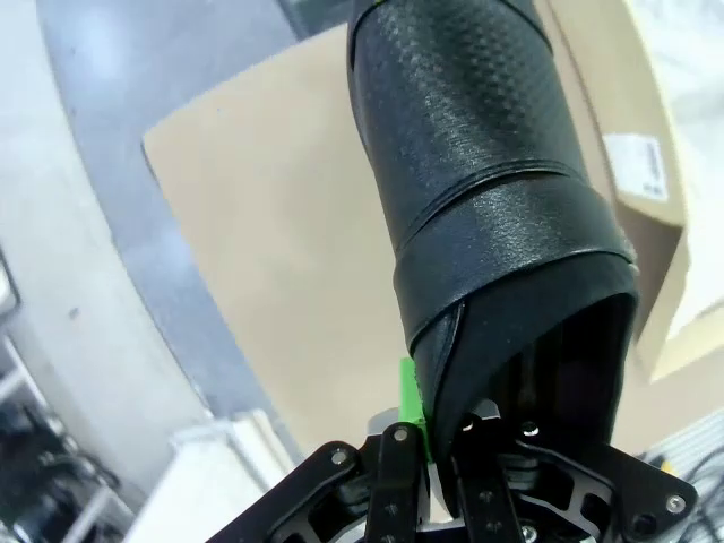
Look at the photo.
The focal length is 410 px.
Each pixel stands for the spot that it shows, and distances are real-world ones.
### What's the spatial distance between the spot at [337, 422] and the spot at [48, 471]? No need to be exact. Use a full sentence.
The distance from the spot at [337, 422] to the spot at [48, 471] is 216 cm.

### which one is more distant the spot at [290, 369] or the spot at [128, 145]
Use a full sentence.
Comparing the spot at [290, 369] with the spot at [128, 145], the object at greater depth is the spot at [128, 145].

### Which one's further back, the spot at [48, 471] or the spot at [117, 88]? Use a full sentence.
From the camera's viewpoint, the farther of the spot at [48, 471] and the spot at [117, 88] is the spot at [48, 471].

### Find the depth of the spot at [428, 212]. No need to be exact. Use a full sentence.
Along the camera's viewing axis, the spot at [428, 212] is 10 cm out.

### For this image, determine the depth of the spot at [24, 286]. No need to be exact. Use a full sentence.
Along the camera's viewing axis, the spot at [24, 286] is 151 cm out.

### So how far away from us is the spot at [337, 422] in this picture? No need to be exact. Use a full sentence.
From the viewpoint of this photo, the spot at [337, 422] is 45 cm away.

